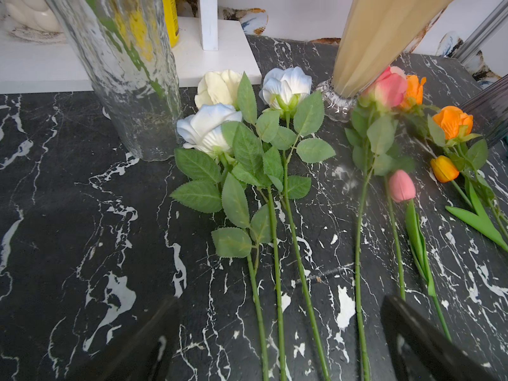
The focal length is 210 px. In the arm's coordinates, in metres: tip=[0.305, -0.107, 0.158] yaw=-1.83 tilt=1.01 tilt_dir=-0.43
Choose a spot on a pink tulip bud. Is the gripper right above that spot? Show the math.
Pink tulip bud: pixel (402, 189)
Where the gripper would land: (244, 312)
Offset right in the picture: about 0.213 m
Offset up in the picture: about 0.148 m
Picture right, in the arm's axes = (cos(yaw), sin(yaw)) = (cos(-1.83), sin(-1.83)) = (-0.256, -0.967)
Picture up, in the arm's axes = (-sin(yaw), cos(yaw)) = (0.967, -0.256)
Move = offset right * picture right + offset up * picture up = 0.213 * (-0.256, -0.967) + 0.148 * (0.967, -0.256) = (0.089, -0.244) m
New position = tip + move = (0.305, -0.107) + (0.089, -0.244) = (0.394, -0.351) m
Length of the move = sqrt(0.089^2 + (-0.244)^2) = 0.260 m
Lined up (within 0.02 m)? 0.260 >= 0.02, so no
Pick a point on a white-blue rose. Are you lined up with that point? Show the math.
White-blue rose: pixel (286, 85)
Where the gripper would land: (244, 312)
Offset right in the picture: about 0.029 m
Offset up in the picture: about 0.267 m
Picture right, in the arm's axes = (cos(yaw), sin(yaw)) = (cos(-1.83), sin(-1.83)) = (-0.256, -0.967)
Picture up, in the arm's axes = (-sin(yaw), cos(yaw)) = (0.967, -0.256)
Move = offset right * picture right + offset up * picture up = 0.029 * (-0.256, -0.967) + 0.267 * (0.967, -0.256) = (0.251, -0.096) m
New position = tip + move = (0.305, -0.107) + (0.251, -0.096) = (0.556, -0.203) m
Length of the move = sqrt(0.251^2 + (-0.096)^2) = 0.269 m
Lined up (within 0.02 m)? 0.269 >= 0.02, so no
